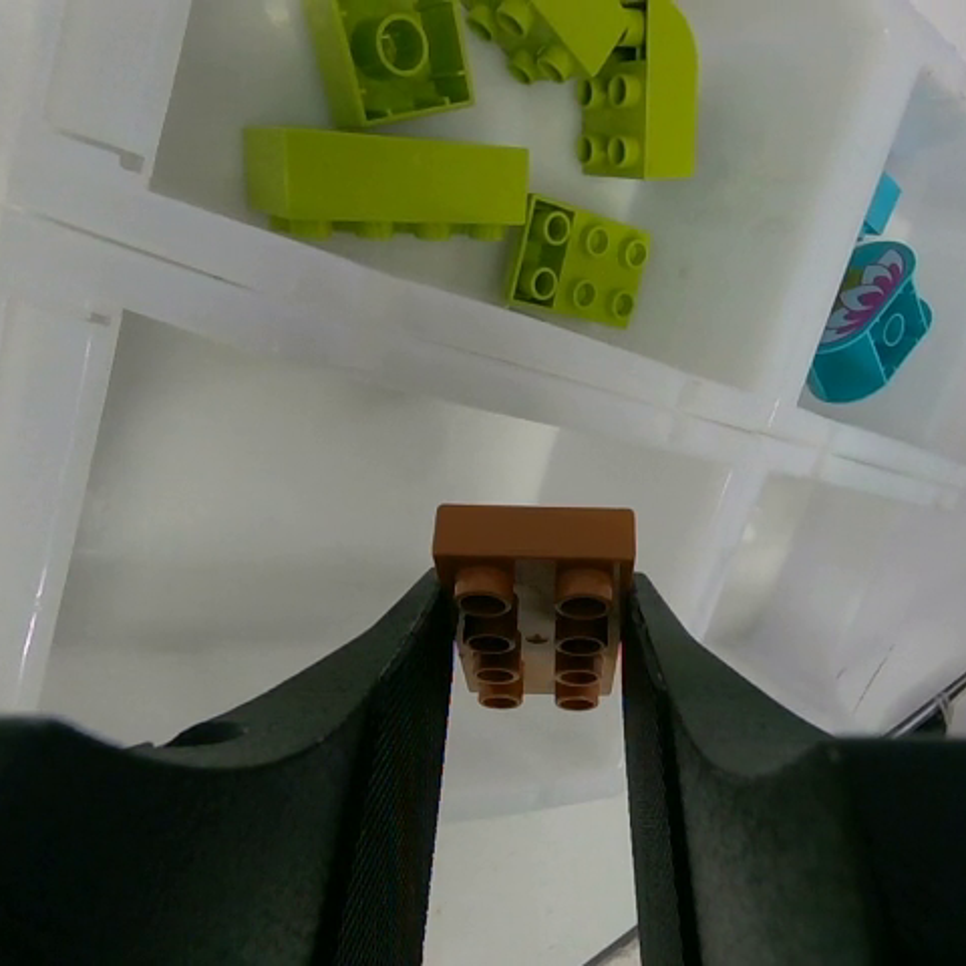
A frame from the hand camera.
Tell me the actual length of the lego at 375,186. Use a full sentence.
The physical length of the lego at 375,186 comes to roughly 0.068 m.
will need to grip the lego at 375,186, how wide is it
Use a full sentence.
Edge to edge, the lego at 375,186 spans 0.022 m.
